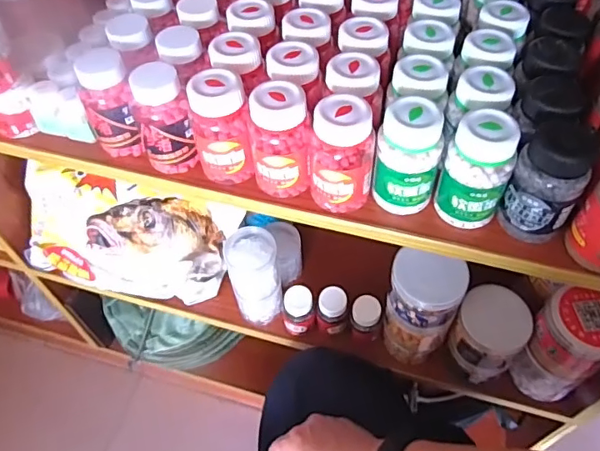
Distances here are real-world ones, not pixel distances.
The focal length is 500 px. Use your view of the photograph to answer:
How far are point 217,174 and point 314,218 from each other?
0.099m

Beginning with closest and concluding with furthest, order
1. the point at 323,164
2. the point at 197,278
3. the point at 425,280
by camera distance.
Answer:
the point at 323,164
the point at 425,280
the point at 197,278

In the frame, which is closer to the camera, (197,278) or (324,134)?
(324,134)

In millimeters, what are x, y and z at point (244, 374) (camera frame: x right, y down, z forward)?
(-106, 286, 1004)

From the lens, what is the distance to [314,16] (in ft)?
1.499

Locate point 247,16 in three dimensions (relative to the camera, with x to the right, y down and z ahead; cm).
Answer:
(-4.9, -19.7, 46.3)

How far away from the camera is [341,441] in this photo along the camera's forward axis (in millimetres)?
497

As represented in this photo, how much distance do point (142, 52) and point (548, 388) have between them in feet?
1.983

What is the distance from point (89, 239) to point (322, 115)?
0.450 m

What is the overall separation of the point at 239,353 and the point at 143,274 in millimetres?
360

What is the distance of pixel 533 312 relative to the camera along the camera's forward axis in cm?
58.4

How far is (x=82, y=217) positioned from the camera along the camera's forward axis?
70.2cm

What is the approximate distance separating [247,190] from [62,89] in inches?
8.30

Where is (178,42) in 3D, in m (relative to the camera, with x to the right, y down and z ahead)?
(-0.110, -0.166, 0.450)

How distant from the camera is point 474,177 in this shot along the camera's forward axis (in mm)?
386

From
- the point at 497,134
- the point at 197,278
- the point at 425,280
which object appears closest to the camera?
the point at 497,134

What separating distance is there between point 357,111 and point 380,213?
0.107 meters

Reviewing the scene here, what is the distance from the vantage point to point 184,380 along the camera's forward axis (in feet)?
3.414

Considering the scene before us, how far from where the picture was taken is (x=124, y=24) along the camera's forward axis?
462 mm

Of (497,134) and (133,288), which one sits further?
(133,288)

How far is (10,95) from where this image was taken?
486mm

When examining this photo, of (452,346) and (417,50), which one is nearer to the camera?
(417,50)

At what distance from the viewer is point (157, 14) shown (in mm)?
483
